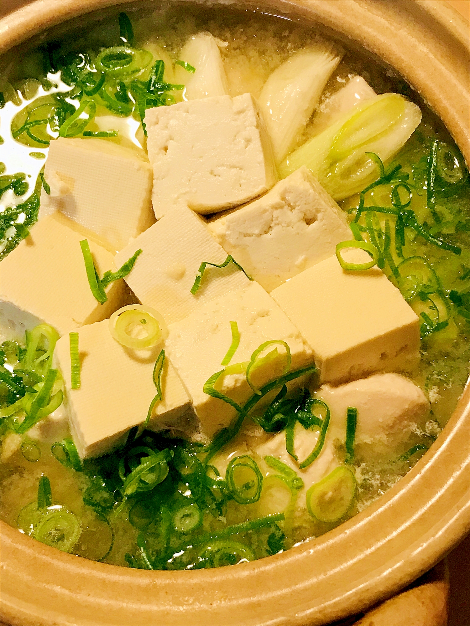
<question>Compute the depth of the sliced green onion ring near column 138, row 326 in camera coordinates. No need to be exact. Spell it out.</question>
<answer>Nine inches</answer>
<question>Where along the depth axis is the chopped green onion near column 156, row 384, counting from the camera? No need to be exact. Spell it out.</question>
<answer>Nine inches</answer>
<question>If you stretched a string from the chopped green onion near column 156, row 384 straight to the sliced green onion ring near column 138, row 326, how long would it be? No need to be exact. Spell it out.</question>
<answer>One inch</answer>
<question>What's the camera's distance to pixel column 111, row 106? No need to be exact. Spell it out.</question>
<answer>Eleven inches</answer>
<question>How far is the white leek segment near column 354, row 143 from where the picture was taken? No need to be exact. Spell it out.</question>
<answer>Ten inches</answer>
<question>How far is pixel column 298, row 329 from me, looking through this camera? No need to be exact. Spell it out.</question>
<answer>Nine inches</answer>
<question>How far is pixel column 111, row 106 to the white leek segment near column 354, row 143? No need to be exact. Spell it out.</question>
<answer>Four inches</answer>
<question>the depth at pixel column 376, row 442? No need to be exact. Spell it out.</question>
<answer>Nine inches</answer>
